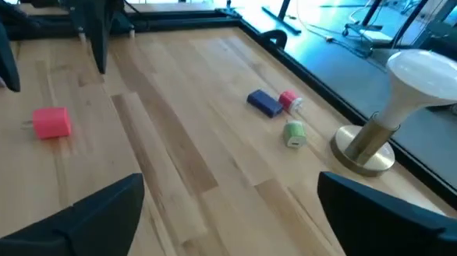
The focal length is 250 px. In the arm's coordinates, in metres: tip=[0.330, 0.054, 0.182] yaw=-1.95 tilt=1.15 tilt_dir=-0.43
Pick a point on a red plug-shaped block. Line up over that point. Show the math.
Red plug-shaped block: pixel (50, 117)
Spot straight below the gripper: below the image
Offset right in the image ~ -0.213 m
Offset up in the image ~ 0.189 m
Image right, in the arm's axes = (cos(yaw), sin(yaw)) = (cos(-1.95), sin(-1.95)) = (-0.370, -0.929)
Image up, in the arm's axes = (-sin(yaw), cos(yaw)) = (0.929, -0.370)
Move = offset right * image right + offset up * image up = -0.213 * (-0.370, -0.929) + 0.189 * (0.929, -0.370) = (0.254, 0.128) m
Target = tip + move = (0.330, 0.054) + (0.254, 0.128) = (0.584, 0.182) m
Distance to move = sqrt(0.254**2 + 0.128**2) = 0.284 m
Lined up before moving (within 0.02 m)? 0.284 >= 0.02, so no
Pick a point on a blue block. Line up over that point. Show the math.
Blue block: pixel (260, 99)
Spot straight below the gripper: below the image
Offset right in the image ~ 0.095 m
Offset up in the image ~ 0.318 m
Image right, in the arm's axes = (cos(yaw), sin(yaw)) = (cos(-1.95), sin(-1.95)) = (-0.370, -0.929)
Image up, in the arm's axes = (-sin(yaw), cos(yaw)) = (0.929, -0.370)
Move = offset right * image right + offset up * image up = 0.095 * (-0.370, -0.929) + 0.318 * (0.929, -0.370) = (0.260, -0.206) m
Target = tip + move = (0.330, 0.054) + (0.260, -0.206) = (0.590, -0.152) m
Distance to move = sqrt(0.260**2 + (-0.206)**2) = 0.332 m
Lined up before moving (within 0.02 m)? 0.332 >= 0.02, so no
